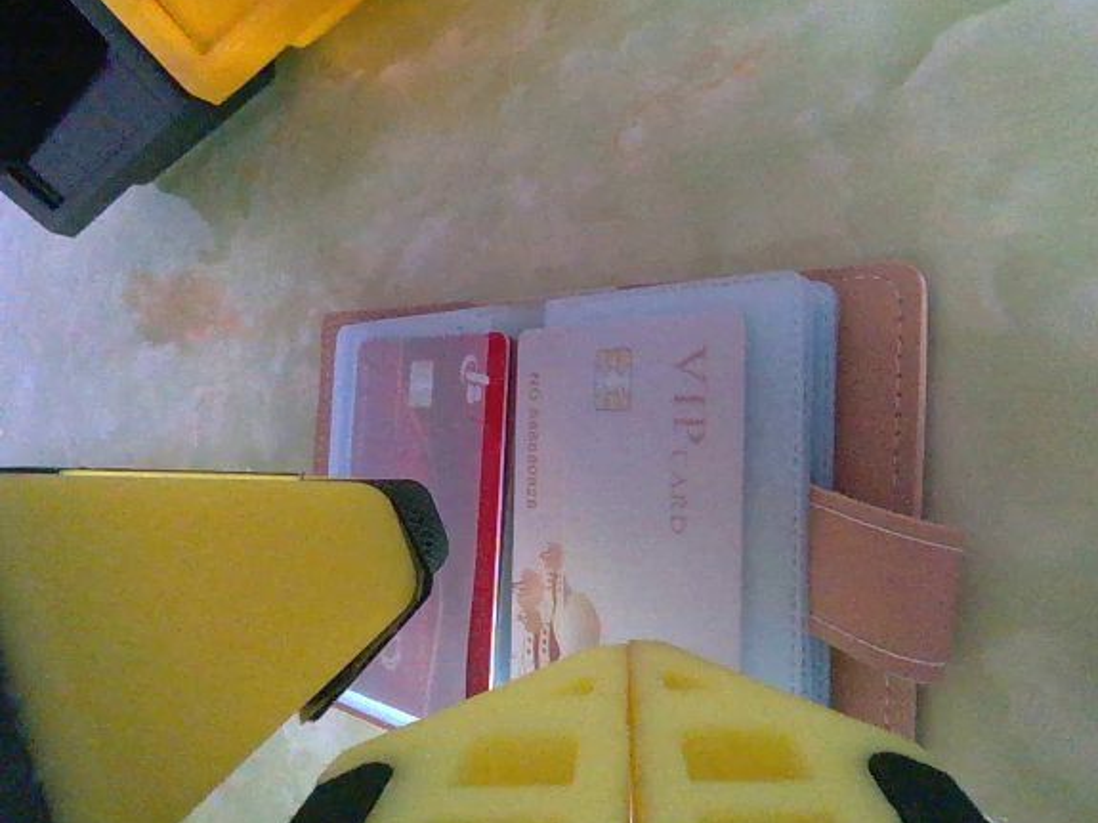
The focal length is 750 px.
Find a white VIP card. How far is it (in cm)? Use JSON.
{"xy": [625, 554], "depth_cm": 13.0}
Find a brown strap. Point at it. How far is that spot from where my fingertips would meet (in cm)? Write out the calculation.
Where the fingertips would meet: at (630, 680), depth ≈ 9.3 cm
Brown strap: at (885, 568), depth ≈ 10.3 cm
Ahead = object depth − fingertip depth = 10.3 − 9.3 = 1.0 cm
Right of the fingertips ≈ 3.6 cm
Down from the fingertips ≈ -1.2 cm
Straight-line distance = √(ahead² + right² + down²) = √(1.0² + 3.6² + (-1.2)²) = 3.9 cm
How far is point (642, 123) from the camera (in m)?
0.153
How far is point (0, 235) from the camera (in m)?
0.432
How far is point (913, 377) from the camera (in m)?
0.113
